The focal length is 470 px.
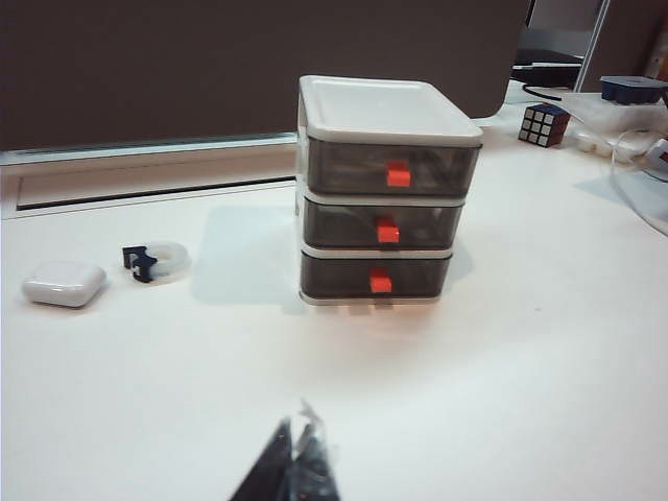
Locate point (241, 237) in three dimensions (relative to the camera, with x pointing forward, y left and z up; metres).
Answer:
(0.497, 0.106, 0.015)

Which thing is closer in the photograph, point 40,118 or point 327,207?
point 327,207

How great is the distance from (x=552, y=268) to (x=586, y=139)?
0.455m

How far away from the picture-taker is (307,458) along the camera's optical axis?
8.4cm

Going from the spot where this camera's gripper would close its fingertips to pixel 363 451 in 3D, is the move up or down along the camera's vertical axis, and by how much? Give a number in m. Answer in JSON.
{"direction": "down", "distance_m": 0.086}

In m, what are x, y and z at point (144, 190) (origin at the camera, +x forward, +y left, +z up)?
(0.570, 0.238, 0.074)

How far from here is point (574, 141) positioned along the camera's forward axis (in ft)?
2.890

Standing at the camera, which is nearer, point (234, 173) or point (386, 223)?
point (386, 223)

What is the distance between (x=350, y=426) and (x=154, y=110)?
52.2 cm

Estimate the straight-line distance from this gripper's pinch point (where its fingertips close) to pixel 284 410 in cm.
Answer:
23.2

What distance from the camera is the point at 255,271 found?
447 millimetres

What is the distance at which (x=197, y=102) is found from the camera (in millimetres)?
664

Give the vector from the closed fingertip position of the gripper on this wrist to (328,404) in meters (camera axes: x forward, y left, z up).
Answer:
(0.227, 0.001, -0.066)

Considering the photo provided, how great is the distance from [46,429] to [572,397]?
0.352 meters

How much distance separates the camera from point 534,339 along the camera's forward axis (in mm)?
399

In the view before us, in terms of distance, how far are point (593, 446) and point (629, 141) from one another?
64.1 centimetres

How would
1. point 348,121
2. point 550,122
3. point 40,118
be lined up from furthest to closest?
point 550,122, point 40,118, point 348,121

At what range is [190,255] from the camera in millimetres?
462

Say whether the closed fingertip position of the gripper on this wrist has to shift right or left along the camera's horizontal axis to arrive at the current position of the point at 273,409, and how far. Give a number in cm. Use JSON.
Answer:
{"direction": "left", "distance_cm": 3.6}

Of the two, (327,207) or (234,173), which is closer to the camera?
(327,207)

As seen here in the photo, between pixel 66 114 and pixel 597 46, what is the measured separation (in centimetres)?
95.6

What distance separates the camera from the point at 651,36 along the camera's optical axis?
99.2 cm

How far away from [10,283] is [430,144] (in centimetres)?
36.4

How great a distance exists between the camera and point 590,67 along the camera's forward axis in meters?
0.970

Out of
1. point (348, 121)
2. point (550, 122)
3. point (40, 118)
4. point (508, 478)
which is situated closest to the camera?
point (508, 478)

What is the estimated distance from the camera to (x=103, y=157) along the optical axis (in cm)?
63.4

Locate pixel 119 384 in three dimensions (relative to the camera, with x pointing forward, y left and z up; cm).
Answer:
(32.1, 15.1, -9.0)
